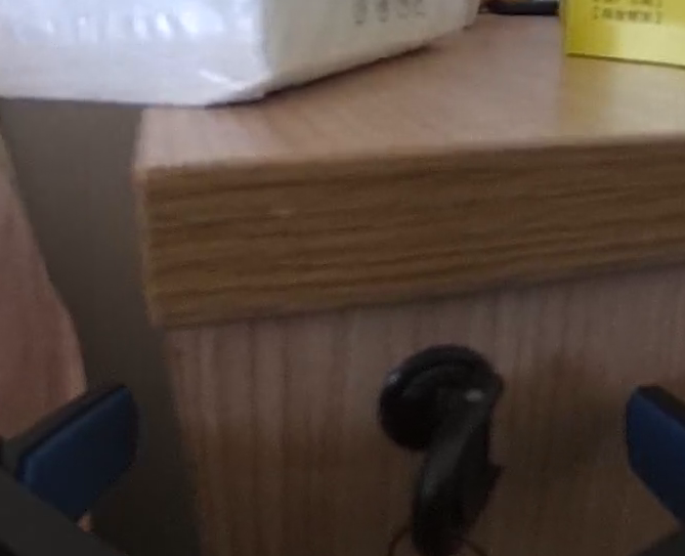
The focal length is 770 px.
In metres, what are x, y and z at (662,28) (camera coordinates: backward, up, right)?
(-0.209, 0.076, 0.098)

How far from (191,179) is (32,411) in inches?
7.82

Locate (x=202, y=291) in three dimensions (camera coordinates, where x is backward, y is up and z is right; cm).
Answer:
(-11.1, -0.2, -2.1)

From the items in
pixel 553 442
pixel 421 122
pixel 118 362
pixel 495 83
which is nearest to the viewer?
pixel 421 122

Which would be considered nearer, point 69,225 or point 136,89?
point 136,89

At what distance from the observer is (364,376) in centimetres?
13.2

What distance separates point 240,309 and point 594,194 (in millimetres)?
61

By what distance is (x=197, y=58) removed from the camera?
0.141 meters

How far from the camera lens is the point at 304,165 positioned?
0.357ft

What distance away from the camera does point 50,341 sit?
320mm

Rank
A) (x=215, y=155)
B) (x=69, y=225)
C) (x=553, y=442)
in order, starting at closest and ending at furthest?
(x=215, y=155) < (x=553, y=442) < (x=69, y=225)

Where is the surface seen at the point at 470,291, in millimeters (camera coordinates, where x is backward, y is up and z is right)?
(-131, -2, 22)

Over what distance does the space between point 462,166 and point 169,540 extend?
60.0cm

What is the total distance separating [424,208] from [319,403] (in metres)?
0.041

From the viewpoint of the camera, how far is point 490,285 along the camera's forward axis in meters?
0.126

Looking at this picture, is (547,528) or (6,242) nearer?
(547,528)

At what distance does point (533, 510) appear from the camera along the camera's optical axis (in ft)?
0.520

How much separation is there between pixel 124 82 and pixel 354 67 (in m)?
0.064

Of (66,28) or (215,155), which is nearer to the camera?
(215,155)

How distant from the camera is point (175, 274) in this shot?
0.360 ft

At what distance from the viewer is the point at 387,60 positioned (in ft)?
0.665

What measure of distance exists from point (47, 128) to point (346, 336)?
445mm

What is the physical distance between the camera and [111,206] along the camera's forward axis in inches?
21.08
